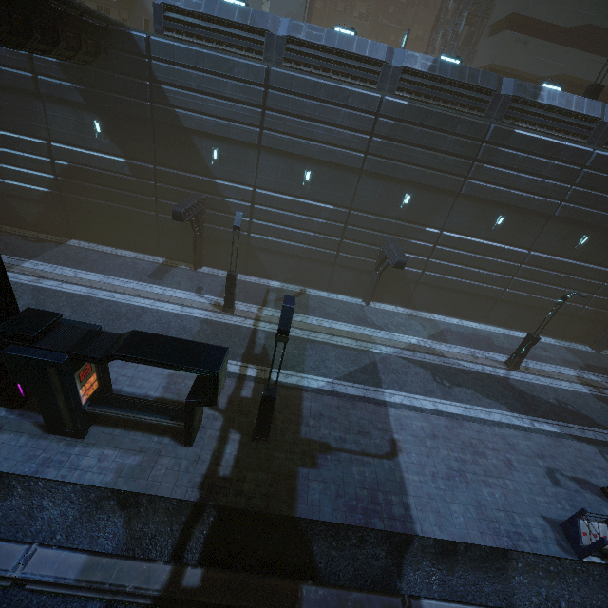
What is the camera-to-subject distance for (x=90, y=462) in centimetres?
939

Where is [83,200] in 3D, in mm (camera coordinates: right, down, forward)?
(-13941, -6506, 19188)

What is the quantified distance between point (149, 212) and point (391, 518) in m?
20.4

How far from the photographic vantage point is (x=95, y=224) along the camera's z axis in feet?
66.2

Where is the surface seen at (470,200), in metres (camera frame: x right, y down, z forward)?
(10.07, -6.22, 18.36)

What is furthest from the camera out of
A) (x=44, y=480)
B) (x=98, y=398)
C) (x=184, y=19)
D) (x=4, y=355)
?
(x=184, y=19)

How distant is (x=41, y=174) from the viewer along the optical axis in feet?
60.7

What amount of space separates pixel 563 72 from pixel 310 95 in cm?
2289

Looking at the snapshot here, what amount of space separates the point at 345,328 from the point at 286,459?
9.26m

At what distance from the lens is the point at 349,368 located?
15516 mm

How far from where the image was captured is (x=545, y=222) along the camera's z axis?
1894 cm

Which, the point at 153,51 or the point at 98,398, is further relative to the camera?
the point at 153,51

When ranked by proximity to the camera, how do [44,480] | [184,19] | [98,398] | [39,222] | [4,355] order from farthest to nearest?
[39,222] → [184,19] → [98,398] → [44,480] → [4,355]

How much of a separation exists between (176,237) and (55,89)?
9.33 m

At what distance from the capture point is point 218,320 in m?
16.6

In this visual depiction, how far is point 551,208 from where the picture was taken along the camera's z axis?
59.6 ft

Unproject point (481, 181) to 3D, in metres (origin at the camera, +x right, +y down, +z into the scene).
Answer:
(10.36, -7.14, 17.78)

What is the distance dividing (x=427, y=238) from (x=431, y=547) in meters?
15.9

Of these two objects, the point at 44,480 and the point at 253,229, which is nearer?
the point at 44,480

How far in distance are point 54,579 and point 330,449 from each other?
27.0ft

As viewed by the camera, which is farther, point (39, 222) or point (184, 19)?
point (39, 222)

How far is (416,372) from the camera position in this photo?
16312 mm

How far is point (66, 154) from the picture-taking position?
701 inches
